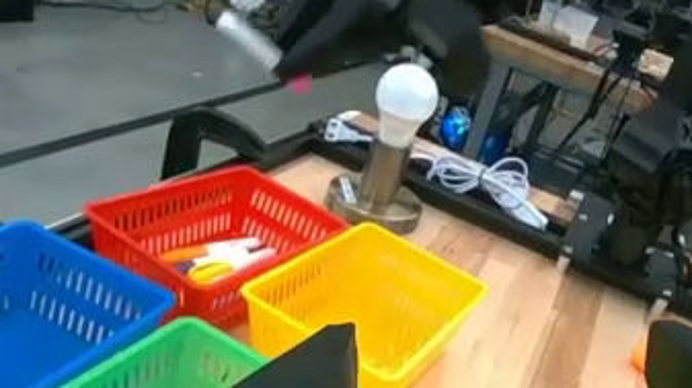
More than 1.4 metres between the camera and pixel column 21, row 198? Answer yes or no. Yes.
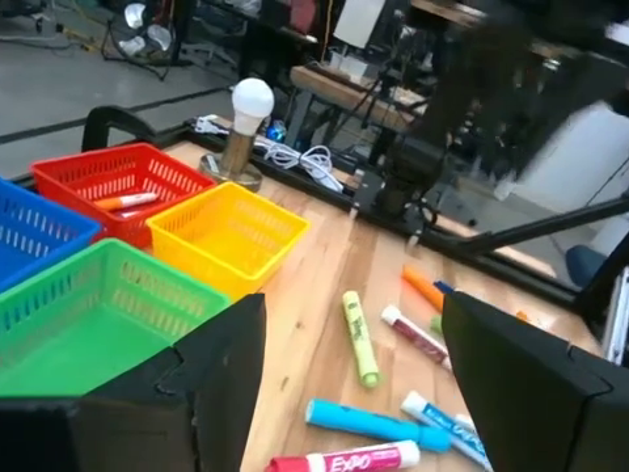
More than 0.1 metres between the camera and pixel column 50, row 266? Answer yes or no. Yes.
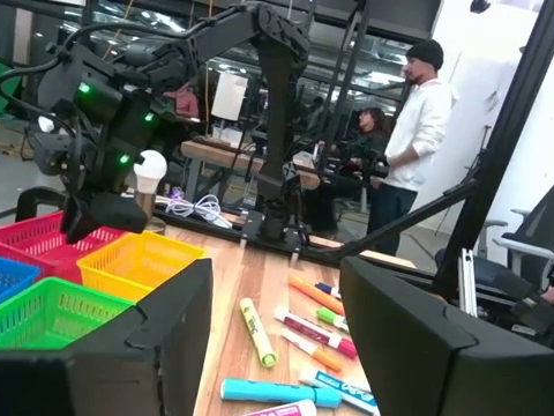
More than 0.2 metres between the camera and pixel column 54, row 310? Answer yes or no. Yes.
